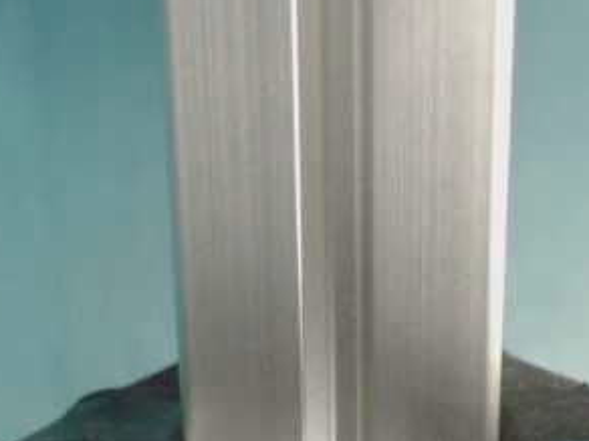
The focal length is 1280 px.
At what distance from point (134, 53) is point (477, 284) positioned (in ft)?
0.713

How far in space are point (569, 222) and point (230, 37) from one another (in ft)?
0.752

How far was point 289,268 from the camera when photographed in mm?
115

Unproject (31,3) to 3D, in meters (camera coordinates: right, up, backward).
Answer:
(-0.063, 0.052, -0.319)

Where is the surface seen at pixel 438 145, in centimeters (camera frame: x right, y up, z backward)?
(1.3, 0.7, -11.3)

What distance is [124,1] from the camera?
12.49 inches

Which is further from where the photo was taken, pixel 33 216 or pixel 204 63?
pixel 33 216

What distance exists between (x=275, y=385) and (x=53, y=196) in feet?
0.734

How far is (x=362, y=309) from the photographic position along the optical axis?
0.383ft

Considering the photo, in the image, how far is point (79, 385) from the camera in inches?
13.56

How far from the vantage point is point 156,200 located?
12.96 inches

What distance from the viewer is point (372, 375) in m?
0.118

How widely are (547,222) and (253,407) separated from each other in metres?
0.221

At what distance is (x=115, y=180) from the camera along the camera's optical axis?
329 mm

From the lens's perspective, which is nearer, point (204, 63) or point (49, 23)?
point (204, 63)

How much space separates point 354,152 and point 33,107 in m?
0.224

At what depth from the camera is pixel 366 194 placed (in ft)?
0.375

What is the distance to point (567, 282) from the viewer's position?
1.083 feet

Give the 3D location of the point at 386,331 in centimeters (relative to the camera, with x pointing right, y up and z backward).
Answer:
(0.8, -1.0, -11.7)

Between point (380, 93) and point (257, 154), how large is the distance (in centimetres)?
1.2
